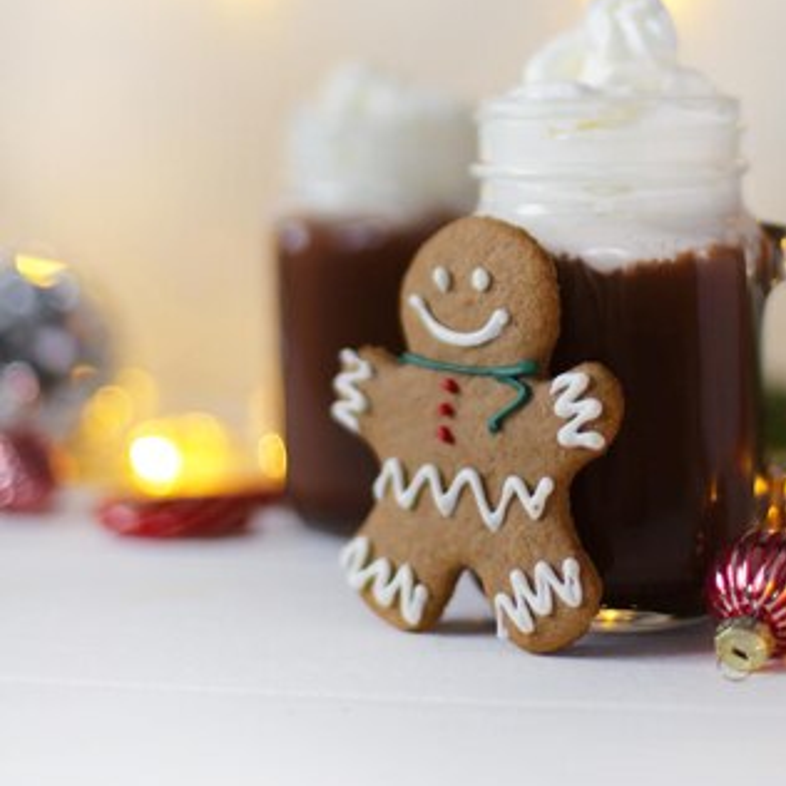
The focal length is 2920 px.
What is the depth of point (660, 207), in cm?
70.1
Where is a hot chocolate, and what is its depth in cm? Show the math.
Pixel: (662, 294)
Opposite edges: (593, 1), (702, 608)
Size in the image = sqrt((702 - 593)^2 + (608 - 1)^2) = 617 px
Physical size ≈ 14.8 cm
Depth = focal length * physical size / size in the image = 2920 * 14.8 / 617 = 70.0 cm
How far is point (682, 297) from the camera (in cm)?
69.7
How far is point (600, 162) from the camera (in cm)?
69.9
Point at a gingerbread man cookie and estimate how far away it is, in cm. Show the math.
Pixel: (478, 441)
Opposite edges: (473, 217), (503, 635)
Size in the image = sqrt((503 - 473)^2 + (635 - 217)^2) = 419 px
Physical size ≈ 9.9 cm
Depth = focal length * physical size / size in the image = 2920 * 9.9 / 419 = 69.0 cm
